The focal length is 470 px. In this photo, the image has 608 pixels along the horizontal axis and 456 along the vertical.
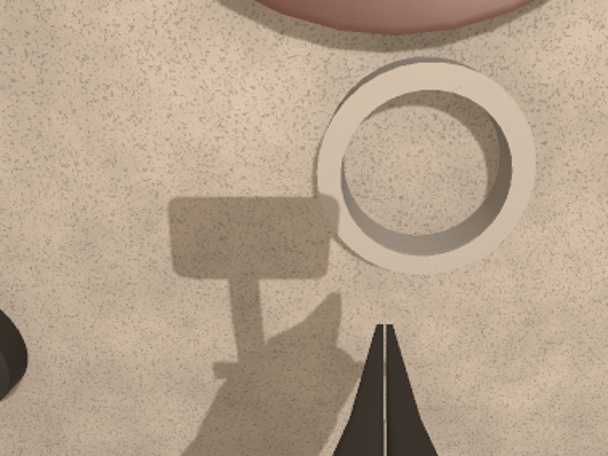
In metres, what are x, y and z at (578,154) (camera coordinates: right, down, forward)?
(0.132, -0.035, 0.216)

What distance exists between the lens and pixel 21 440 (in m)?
0.346

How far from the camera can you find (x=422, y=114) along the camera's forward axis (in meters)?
0.220

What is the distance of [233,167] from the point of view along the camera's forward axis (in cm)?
24.4

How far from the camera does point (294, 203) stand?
247 mm

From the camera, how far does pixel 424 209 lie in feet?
0.781

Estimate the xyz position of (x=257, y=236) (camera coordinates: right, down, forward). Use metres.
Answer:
(-0.023, 0.005, 0.257)

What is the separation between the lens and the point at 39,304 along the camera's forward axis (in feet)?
0.965

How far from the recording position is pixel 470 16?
18.4 cm

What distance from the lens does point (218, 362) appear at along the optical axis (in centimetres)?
29.7

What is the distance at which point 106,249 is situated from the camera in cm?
27.3
